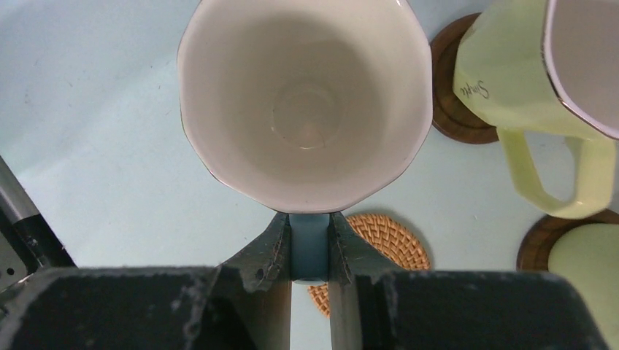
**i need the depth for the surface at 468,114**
22.3 centimetres

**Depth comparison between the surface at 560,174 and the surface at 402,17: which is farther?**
the surface at 560,174

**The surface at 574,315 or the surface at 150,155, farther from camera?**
the surface at 150,155

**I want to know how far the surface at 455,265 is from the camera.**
24.7 centimetres

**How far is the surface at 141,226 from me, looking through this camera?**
25.4 centimetres

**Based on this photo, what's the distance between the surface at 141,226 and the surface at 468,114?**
26.6 centimetres

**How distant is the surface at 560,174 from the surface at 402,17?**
21.4 centimetres

